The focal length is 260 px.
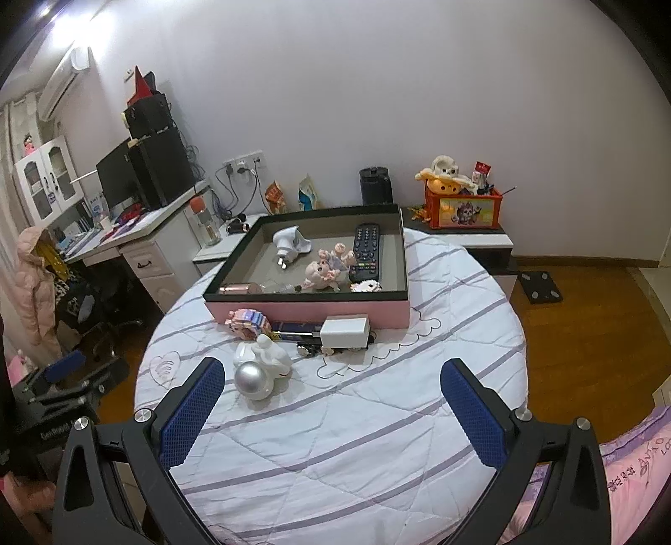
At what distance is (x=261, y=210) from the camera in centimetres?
136.3

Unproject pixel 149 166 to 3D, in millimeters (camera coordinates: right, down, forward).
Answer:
(-845, -564, 889)

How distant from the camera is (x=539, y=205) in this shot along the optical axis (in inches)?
40.87

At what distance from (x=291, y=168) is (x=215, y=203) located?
50.3 centimetres

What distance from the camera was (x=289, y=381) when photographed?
281 millimetres

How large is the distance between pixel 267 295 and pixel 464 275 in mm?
281

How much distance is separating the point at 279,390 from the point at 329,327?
0.303 feet

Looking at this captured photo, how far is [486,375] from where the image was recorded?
0.231 meters

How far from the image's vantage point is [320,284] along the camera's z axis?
1.202 ft

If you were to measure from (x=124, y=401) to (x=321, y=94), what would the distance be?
6.497 ft

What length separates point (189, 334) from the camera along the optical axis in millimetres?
363

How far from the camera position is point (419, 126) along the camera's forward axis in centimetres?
95.4

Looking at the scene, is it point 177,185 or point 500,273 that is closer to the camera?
point 500,273

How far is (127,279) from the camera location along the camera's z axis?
1436 millimetres

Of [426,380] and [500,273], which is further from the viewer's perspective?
[500,273]

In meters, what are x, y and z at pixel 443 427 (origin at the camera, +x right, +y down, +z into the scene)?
(0.108, 0.134, 0.203)

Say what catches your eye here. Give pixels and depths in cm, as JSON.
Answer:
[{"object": "striped round counter", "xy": [378, 419], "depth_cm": 22.7}]

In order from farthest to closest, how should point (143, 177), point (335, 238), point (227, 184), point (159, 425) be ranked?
point (227, 184)
point (143, 177)
point (335, 238)
point (159, 425)
